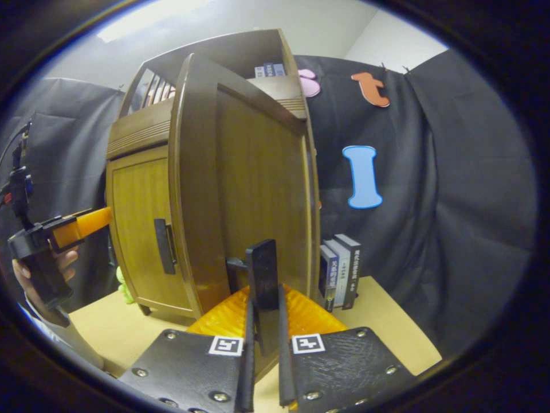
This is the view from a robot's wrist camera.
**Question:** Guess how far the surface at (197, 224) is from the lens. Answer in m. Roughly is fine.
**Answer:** about 0.11 metres

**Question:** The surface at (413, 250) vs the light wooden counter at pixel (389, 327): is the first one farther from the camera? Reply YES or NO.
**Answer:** YES

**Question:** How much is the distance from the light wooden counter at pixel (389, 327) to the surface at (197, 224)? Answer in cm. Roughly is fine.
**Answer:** about 59 centimetres

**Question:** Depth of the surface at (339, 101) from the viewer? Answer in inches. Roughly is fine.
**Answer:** about 27 inches

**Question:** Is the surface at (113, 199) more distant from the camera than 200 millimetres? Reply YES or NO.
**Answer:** YES

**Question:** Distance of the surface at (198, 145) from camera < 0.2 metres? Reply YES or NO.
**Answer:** YES

